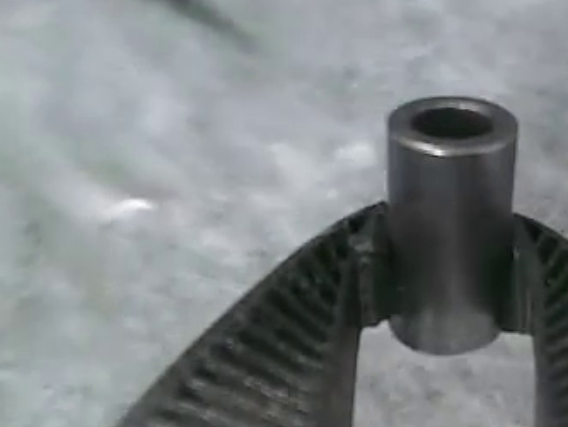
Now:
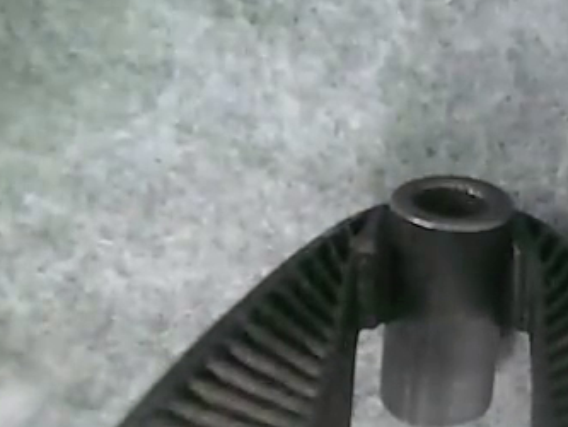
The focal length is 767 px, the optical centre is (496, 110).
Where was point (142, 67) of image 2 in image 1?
out of view
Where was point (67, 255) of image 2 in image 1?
[425, 42]
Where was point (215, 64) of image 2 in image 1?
out of view
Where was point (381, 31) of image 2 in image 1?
out of view
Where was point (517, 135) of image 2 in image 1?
out of view
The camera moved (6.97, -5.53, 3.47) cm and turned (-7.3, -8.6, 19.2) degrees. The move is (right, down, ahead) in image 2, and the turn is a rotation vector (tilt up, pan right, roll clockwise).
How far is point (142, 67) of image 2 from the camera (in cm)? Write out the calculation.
Same point in image 1: out of view, so can't triangulate
Estimated depth ≈ 11.7 cm
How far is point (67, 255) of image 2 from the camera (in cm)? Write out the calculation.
Same point in image 1: (425, 42)
Lens distortion: small
Corrected for the turn = (425, 42) rotated by (7.3, 8.6, -19.2) degrees = (503, -47)
Disparity in x = 503 − 67 = 436 px
Pixels from centre = 503 − 496 = 7 px
Depth = (focal length × move right − pixels from centre × move ahead) / disparity = (767 × 6.97 − 7 × 3.47) / 436 = (5345.99 − 24.29) / 436 = 5321.7 / 436 = 12.2 cm
